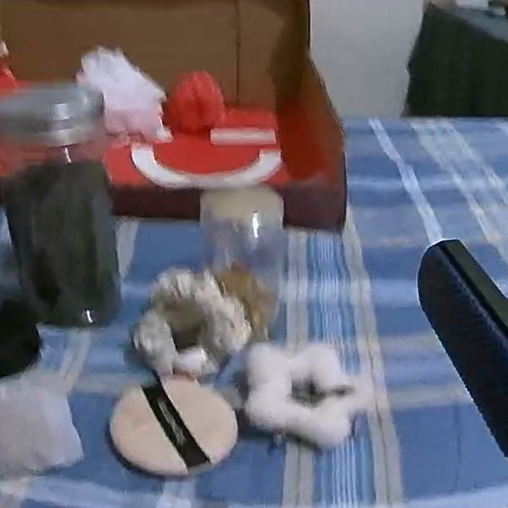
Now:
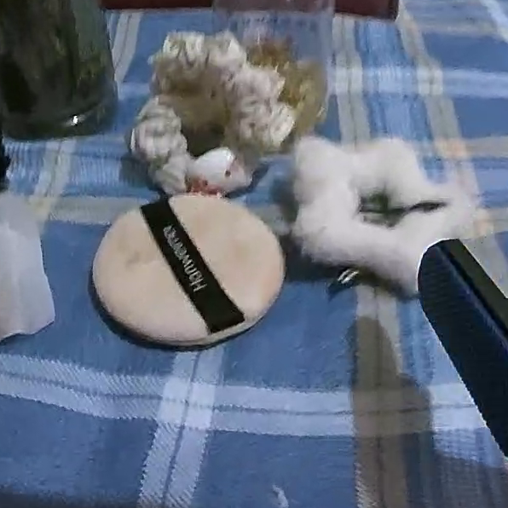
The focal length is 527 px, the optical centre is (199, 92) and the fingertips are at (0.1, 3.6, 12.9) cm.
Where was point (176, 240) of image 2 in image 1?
[166, 410]
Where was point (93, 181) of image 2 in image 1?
[104, 362]
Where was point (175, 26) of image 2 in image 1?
[168, 253]
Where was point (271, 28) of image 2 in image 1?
[239, 260]
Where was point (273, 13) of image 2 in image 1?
[242, 247]
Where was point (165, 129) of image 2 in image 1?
[159, 334]
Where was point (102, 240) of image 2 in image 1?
[115, 408]
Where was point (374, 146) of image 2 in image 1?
[307, 348]
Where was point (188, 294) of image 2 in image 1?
[174, 444]
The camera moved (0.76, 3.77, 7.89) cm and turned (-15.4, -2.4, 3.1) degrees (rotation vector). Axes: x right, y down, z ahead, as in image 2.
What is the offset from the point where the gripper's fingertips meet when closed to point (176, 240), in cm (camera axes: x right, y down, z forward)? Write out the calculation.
Match in image 1: (166, 410)
Lens distortion: noticeable, but triangulation still works here
With the camera's turn undone = (166, 410) rotated by (15.4, 2.4, -3.1) degrees = (202, 241)
Disparity in x = 202 - 176 = 26 px
Pixels from centre = 202 - 199 = 3 px
Depth = (focal length * move right - pixels from centre * move ahead) / disparity = (527 * 0.76 - 3 * 7.89) / 26 = (400.52 - 23.67) / 26 = 376.85 / 26 = 14.5 cm
Right of the camera = (x - centre x) * depth / focal length = (176 - 199) * 14.5 / 527 = -0.6 cm
Down from the camera = (y - centre y) * depth / focal length = (240 - 92) * 14.5 / 527 = 4.1 cm
Offset = (right, down, depth) - fingertips = (-0.6, 4.1, 14.5) - (0.1, 3.6, 12.9) = (-0.7, 0.5, 1.6) cm
Is that point where the fingertips would close? maybe
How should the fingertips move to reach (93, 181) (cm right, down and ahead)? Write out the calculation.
Match in image 1: (104, 362)
Lens distortion: too large to triangulate
Depth ~ 19.0 cm
Right of the camera = (x - centre x) * depth / focal length = (93 - 199) * 19.0 / 527 = -3.8 cm
Down from the camera = (y - centre y) * depth / focal length = (181 - 92) * 19.0 / 527 = 3.2 cm
Offset = (right, down, depth) - fingertips = (-3.8, 3.2, 19.0) - (0.1, 3.6, 12.9) = (-3.9, -0.4, 6.1) cm
Is that point where the fingertips would close? no
